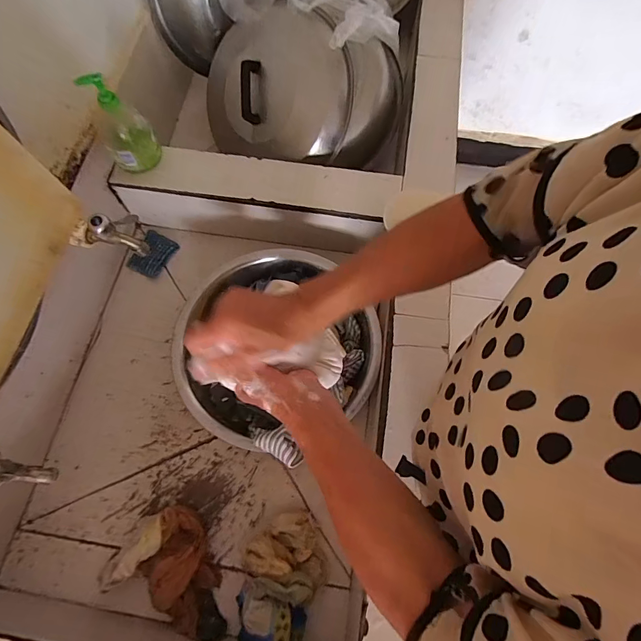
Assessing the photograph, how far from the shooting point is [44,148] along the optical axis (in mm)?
633

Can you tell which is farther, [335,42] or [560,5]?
[560,5]

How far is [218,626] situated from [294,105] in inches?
35.84

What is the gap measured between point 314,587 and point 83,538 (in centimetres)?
38.1

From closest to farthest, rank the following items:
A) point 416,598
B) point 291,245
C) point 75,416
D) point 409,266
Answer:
point 416,598
point 409,266
point 75,416
point 291,245

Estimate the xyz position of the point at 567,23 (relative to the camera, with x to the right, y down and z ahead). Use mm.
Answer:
(739, -887, 1173)

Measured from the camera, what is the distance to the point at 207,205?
744 millimetres

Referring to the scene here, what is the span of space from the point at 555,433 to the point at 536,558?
60 millimetres

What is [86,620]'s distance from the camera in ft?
1.829

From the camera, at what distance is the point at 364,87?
2.462 feet

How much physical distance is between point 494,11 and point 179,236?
43.96 inches

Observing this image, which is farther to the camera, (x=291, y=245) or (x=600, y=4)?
(x=600, y=4)

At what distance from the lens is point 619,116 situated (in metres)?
1.393

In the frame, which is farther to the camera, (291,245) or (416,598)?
(291,245)

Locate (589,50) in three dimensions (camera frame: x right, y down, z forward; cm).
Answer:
(84.8, -85.0, 123.5)

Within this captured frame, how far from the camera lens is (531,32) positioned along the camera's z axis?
1.191 meters

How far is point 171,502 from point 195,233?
20.71 inches

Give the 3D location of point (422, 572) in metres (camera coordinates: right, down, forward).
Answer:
(0.075, 0.185, 0.288)

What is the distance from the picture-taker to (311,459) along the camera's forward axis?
1.134 feet

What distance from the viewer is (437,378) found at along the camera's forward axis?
0.609 meters

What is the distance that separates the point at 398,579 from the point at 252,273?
56.2cm

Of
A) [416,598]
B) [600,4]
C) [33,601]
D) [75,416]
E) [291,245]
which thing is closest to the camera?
[416,598]

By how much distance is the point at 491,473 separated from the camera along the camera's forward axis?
219mm
